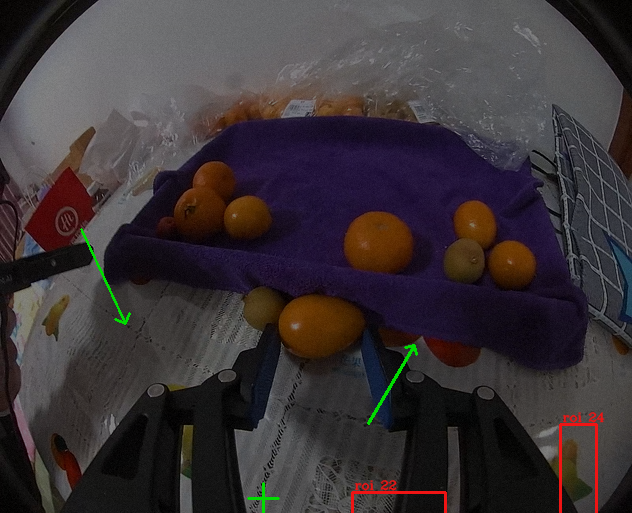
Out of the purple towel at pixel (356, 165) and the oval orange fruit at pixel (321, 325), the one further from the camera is the purple towel.
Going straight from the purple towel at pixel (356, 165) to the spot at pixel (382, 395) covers 20.5 centimeters.
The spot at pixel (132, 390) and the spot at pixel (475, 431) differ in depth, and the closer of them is the spot at pixel (475, 431).
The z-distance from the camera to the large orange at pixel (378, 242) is 12.7 centimeters.
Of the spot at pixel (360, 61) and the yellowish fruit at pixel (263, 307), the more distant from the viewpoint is the spot at pixel (360, 61).
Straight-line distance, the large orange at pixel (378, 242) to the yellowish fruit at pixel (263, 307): 7.0 centimeters.
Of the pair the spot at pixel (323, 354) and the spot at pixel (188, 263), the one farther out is the spot at pixel (188, 263).
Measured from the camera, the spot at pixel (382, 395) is 7.6 centimeters away.
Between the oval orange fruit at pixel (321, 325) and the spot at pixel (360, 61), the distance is 37.3 centimeters.
